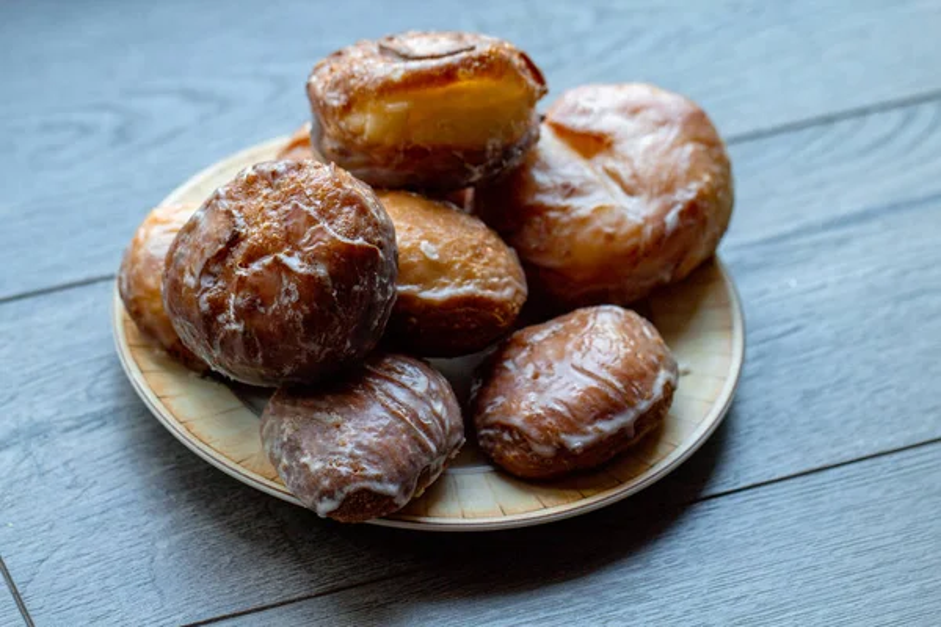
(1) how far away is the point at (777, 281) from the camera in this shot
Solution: 0.72 m
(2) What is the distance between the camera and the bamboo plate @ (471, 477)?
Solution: 0.59 m
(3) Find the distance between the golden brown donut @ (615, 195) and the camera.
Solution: 0.65 m
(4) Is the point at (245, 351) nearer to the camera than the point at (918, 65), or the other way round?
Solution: the point at (245, 351)
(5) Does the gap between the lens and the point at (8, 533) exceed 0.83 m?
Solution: nope
